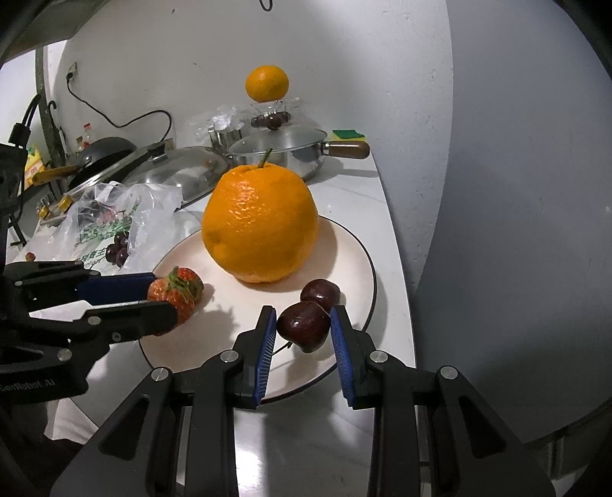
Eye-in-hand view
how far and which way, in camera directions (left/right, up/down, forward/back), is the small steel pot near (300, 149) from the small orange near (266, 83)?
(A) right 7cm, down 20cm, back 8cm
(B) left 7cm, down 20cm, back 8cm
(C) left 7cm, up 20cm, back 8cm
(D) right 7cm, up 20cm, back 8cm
A
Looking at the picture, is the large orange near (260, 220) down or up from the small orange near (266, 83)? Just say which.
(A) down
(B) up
A
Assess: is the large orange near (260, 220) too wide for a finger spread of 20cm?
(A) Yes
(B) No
B
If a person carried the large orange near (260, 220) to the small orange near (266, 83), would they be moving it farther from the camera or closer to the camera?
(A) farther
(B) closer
A
